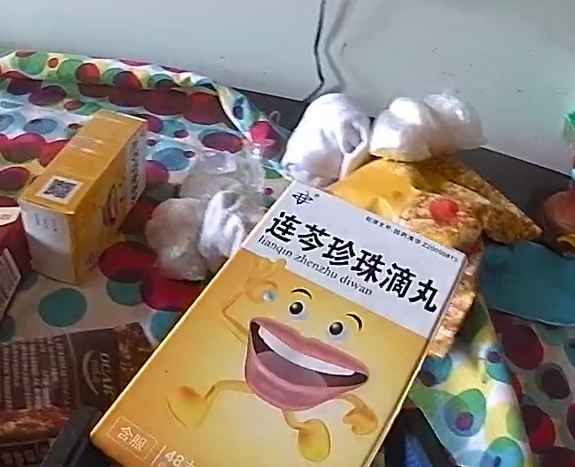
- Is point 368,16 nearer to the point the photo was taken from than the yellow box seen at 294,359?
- no
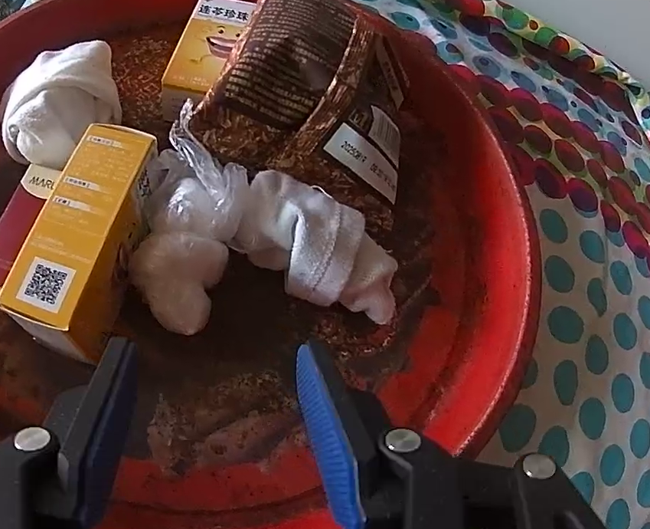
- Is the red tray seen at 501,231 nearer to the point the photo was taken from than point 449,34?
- yes
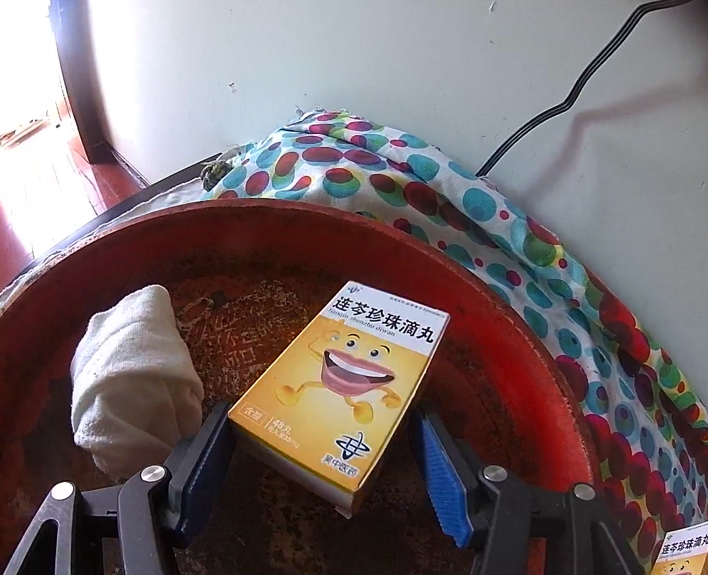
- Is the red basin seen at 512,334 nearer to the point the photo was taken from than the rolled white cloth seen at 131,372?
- no
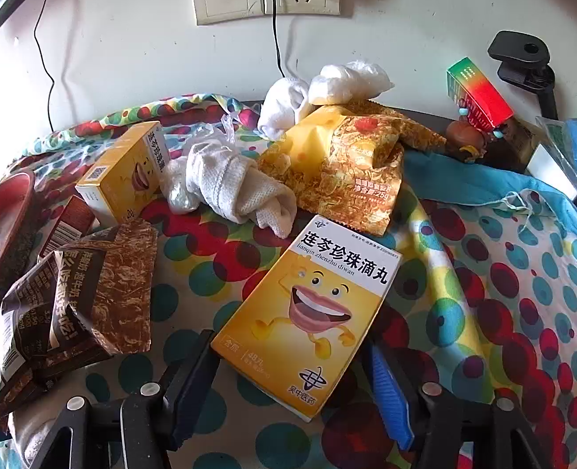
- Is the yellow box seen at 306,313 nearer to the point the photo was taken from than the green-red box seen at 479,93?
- yes
